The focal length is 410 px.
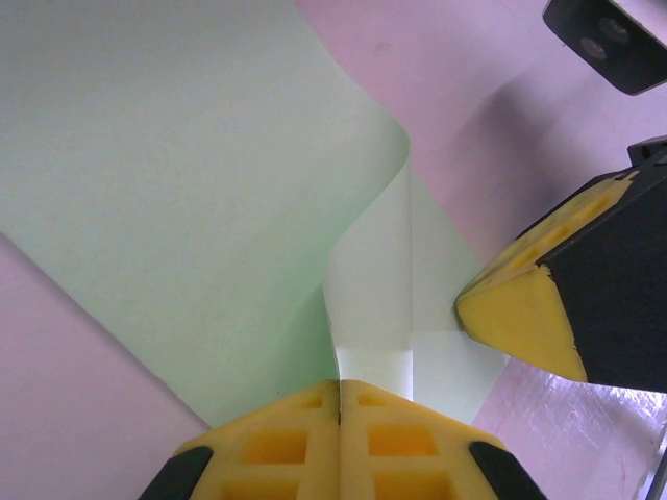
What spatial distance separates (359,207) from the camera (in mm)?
129

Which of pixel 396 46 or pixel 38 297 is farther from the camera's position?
pixel 396 46

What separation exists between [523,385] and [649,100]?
0.623 ft

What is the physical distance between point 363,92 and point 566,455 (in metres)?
0.165

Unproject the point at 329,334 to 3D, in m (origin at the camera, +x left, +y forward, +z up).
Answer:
(0.001, 0.119, -0.025)

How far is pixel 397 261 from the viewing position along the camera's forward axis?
0.134 m

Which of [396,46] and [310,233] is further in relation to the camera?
[396,46]

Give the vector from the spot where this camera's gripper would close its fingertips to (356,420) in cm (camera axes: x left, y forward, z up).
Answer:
(-0.2, -2.2, 0.5)

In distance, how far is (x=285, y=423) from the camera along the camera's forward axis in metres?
0.072

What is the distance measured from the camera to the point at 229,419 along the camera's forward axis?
104 millimetres

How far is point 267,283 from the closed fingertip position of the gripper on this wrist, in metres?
0.037

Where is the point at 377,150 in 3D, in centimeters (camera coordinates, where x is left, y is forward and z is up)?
(-1.4, 13.4, 3.2)

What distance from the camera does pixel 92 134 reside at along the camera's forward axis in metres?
0.095

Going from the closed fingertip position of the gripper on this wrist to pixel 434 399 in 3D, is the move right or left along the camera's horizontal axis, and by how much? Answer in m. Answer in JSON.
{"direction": "right", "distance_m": 0.032}

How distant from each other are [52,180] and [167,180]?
0.024m

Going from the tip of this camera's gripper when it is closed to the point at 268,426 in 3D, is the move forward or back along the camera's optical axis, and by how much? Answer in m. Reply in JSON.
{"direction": "back", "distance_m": 0.022}

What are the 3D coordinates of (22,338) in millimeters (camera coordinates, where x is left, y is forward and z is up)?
(65, 85, -19)

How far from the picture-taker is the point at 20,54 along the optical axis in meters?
0.089

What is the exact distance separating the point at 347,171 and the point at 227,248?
45 millimetres

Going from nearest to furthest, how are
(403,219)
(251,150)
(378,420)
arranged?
(378,420) → (251,150) → (403,219)

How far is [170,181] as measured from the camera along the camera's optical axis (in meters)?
0.102

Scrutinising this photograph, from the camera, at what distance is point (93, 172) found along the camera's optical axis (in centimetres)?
9.4

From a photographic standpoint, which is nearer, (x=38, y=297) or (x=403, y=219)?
(x=38, y=297)

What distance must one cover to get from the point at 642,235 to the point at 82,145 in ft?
0.443

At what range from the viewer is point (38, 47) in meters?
0.091

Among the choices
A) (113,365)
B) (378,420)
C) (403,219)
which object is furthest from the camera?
(403,219)

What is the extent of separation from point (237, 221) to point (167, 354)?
0.038 meters
